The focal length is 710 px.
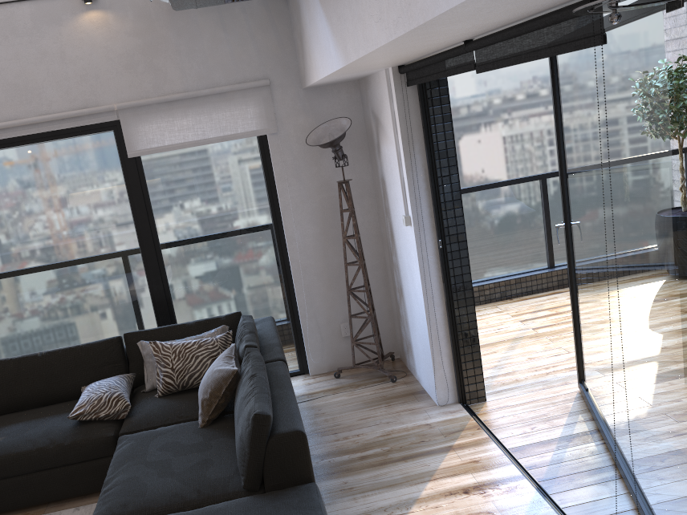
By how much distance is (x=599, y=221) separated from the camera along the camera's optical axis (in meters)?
3.27

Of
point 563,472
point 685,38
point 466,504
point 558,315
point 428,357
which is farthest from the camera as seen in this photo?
point 558,315

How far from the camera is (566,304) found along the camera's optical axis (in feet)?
20.1

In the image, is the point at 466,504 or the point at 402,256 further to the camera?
the point at 402,256

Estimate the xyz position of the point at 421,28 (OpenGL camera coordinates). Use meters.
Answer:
(0.23, 0.67, -2.11)

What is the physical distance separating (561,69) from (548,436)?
1962 millimetres

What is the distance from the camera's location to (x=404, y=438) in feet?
13.3

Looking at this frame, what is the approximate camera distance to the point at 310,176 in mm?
5028

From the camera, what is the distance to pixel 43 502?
386 cm

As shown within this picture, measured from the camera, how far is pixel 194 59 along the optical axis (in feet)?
15.6

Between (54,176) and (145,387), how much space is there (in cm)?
162

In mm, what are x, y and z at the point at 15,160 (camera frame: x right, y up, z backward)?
(-2216, 654, -4762)

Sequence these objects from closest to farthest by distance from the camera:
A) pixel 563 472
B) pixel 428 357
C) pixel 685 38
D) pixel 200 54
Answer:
pixel 685 38 → pixel 563 472 → pixel 428 357 → pixel 200 54

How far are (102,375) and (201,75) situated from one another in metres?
2.09

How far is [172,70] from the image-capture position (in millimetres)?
4755

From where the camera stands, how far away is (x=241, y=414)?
3.22 m

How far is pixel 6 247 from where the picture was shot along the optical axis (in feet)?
15.9

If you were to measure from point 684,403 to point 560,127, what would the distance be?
2.09 meters

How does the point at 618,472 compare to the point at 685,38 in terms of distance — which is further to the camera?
the point at 618,472

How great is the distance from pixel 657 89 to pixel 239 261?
3.43 metres

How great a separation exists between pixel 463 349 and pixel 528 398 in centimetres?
51

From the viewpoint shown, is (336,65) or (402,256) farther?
(402,256)

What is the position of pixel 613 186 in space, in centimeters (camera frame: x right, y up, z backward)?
(109, 29, -292)
